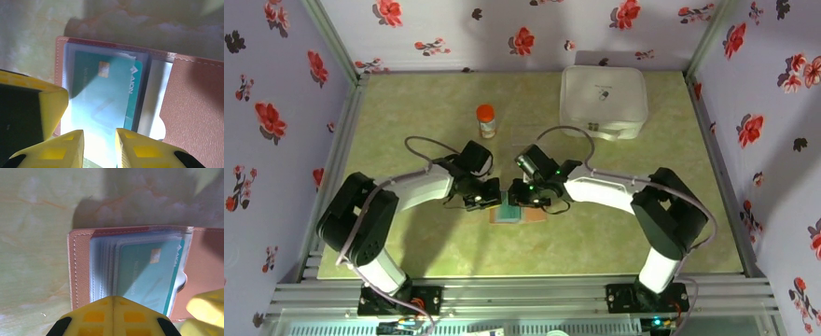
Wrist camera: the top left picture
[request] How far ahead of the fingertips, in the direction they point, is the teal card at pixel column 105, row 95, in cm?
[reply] 3.0 centimetres.
